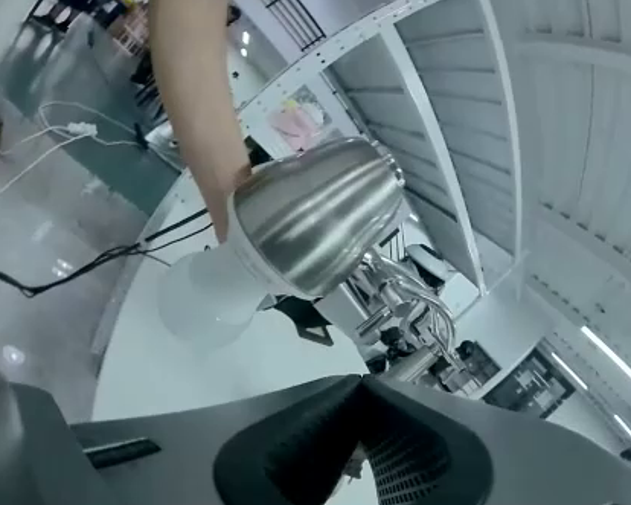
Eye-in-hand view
(1) what is distance of the spot at pixel (500, 90) to the camera
(in cm)
Solution: 62.4
(2) what is distance of the spot at pixel (532, 199) to the camera
(in cm)
Solution: 196.3
(3) what is distance of the spot at pixel (506, 80) to the camera
(in cm)
Solution: 57.9
(4) what is distance of the spot at pixel (572, 221) to the camera
(in cm)
Solution: 152.8
